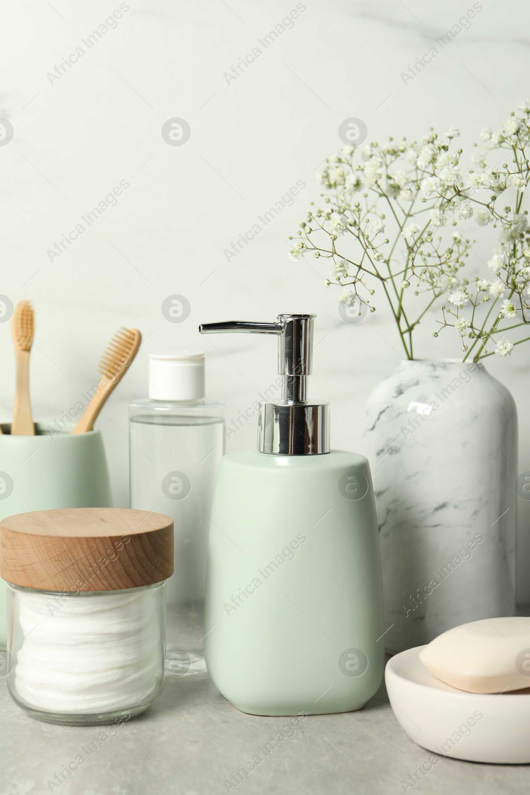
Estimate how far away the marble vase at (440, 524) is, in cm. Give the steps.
Edge pixels: (424, 360), (422, 644)
Actual span across the line of sight ≈ 12.7 cm
Span in the image = √((424 − 422)² + (644 − 360)²) = 284 px
Focal length ≈ 1840 px
Depth = focal length × actual span / span in the image = 1840 × 12.7 / 284 = 82.3 cm
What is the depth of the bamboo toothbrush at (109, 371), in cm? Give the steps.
Edge pixels: (134, 328), (73, 433)
Actual span across the line of sight ≈ 5.6 cm
Span in the image = √((134 − 73)² + (433 − 328)²) = 121 px
Depth = focal length × actual span / span in the image = 1840 × 5.6 / 121 = 85.2 cm
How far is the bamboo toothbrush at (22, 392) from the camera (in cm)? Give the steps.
Edge pixels: (23, 301), (22, 435)
Actual span across the line of sight ≈ 6.2 cm
Span in the image = √((23 − 22)² + (435 − 301)²) = 134 px
Depth = focal length × actual span / span in the image = 1840 × 6.2 / 134 = 85.1 cm
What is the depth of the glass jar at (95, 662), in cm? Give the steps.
Edge pixels: (6, 651), (164, 651)
Actual span across the line of sight ≈ 6.5 cm
Span in the image = 164 − 6 = 158 px
Depth = focal length × actual span / span in the image = 1840 × 6.5 / 158 = 75.7 cm
